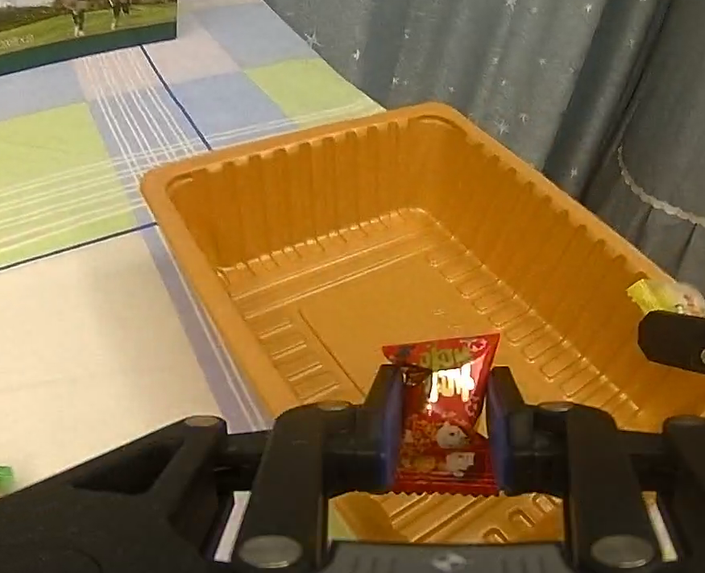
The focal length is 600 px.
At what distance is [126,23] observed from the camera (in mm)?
510

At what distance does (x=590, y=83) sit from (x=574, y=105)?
0.070 metres

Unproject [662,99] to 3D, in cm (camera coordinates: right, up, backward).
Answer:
(64.0, 38.6, -108.8)

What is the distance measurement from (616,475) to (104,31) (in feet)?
1.883

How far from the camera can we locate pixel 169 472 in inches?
3.23

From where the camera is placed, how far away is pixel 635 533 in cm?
6.1

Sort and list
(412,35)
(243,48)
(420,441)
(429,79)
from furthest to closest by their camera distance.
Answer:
(429,79)
(412,35)
(243,48)
(420,441)

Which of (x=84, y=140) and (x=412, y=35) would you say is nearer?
(x=84, y=140)

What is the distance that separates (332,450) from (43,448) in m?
0.218

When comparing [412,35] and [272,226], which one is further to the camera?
[412,35]

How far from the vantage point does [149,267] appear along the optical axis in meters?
0.341

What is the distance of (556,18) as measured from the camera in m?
0.999

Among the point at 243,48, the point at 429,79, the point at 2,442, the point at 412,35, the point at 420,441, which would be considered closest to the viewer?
the point at 420,441

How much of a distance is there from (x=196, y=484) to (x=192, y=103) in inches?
17.21

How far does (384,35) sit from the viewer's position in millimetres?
968

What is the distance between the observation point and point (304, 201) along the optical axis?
14.02 inches

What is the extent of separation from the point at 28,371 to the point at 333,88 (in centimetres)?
35.6

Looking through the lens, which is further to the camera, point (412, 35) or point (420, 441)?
point (412, 35)

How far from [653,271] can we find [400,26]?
850 millimetres

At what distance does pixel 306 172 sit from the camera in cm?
34.8

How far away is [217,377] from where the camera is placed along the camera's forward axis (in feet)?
0.972

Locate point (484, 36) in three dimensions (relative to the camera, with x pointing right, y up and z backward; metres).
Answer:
(0.243, 0.475, -1.054)

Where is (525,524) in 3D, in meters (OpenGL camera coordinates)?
(0.075, -0.110, -0.252)
